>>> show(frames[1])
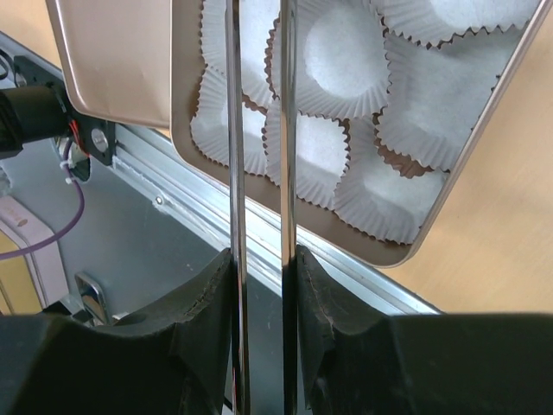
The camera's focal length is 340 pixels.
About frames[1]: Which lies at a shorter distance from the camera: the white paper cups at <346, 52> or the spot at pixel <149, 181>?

The white paper cups at <346, 52>

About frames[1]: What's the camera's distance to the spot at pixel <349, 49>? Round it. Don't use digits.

Eighteen centimetres

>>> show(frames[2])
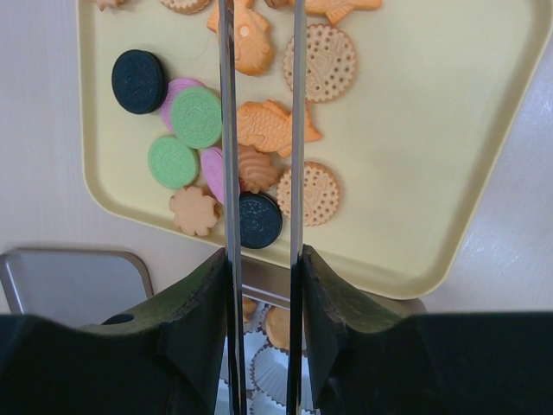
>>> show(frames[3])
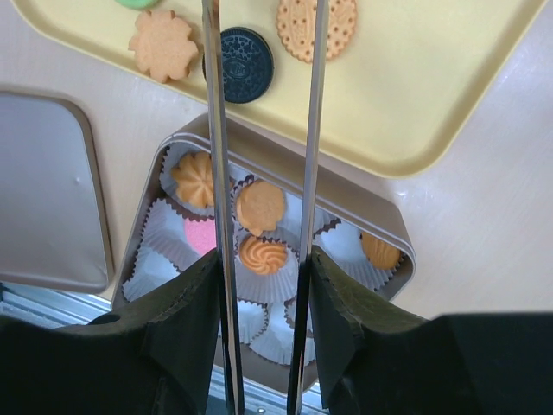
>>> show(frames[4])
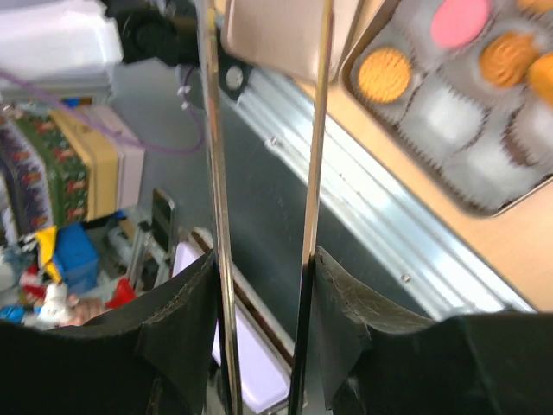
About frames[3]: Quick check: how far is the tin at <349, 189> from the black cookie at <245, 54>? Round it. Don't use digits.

Twelve centimetres

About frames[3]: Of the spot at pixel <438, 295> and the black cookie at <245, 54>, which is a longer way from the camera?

The spot at pixel <438, 295>

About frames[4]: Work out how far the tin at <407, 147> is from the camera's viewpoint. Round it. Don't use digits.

Thirty-one centimetres

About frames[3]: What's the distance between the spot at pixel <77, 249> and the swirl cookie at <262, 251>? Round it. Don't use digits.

Eighteen centimetres

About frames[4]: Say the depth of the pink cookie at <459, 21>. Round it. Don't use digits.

Twenty-seven centimetres

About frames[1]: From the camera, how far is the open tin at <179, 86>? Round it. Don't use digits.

Twenty-four centimetres

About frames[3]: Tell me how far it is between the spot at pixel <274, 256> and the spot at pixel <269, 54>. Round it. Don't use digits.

Fifteen centimetres

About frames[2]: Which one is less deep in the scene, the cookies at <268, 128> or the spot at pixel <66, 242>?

The cookies at <268, 128>

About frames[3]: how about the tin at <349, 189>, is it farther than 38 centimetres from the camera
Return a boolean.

False

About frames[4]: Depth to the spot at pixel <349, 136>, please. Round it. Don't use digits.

Thirty-nine centimetres

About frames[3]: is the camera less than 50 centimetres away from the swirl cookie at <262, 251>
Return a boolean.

True

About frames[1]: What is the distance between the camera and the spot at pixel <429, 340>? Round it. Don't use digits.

Three centimetres

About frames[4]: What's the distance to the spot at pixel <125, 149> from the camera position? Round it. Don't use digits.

Seventy centimetres

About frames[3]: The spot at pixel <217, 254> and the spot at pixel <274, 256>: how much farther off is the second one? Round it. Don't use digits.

Fifteen centimetres

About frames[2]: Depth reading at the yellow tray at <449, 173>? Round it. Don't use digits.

Twenty-three centimetres

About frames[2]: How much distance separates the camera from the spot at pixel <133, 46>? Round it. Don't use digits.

Twenty-six centimetres

